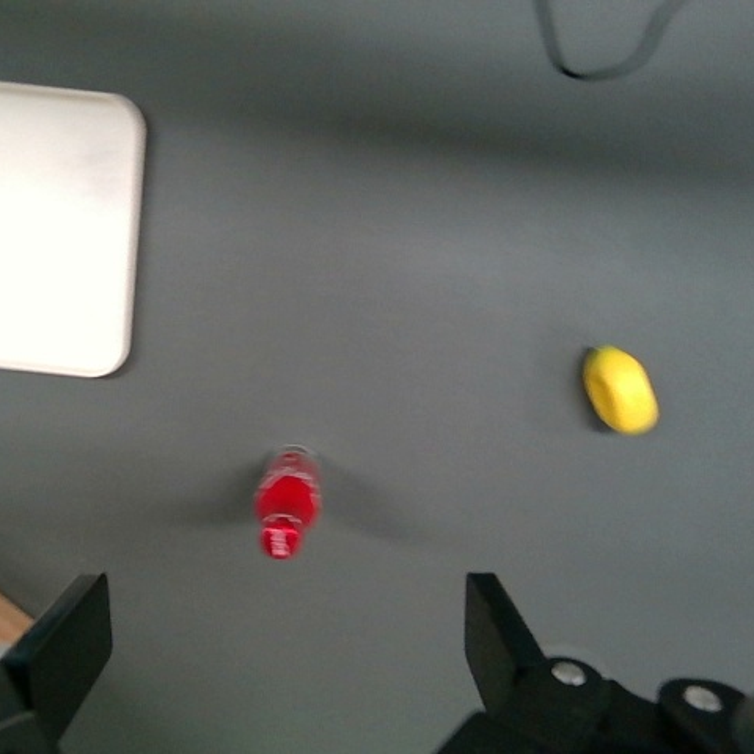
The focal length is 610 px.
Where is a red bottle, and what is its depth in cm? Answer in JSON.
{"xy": [288, 498], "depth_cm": 48.6}
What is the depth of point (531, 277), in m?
0.597
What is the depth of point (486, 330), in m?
0.603
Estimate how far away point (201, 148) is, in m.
0.579
